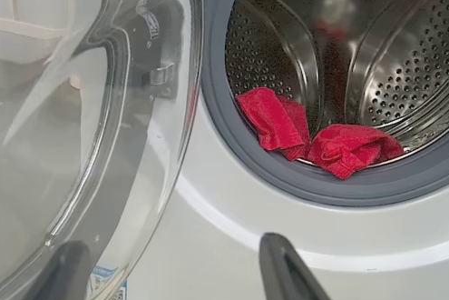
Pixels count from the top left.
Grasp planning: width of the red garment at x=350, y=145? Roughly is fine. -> I'd say 87mm.
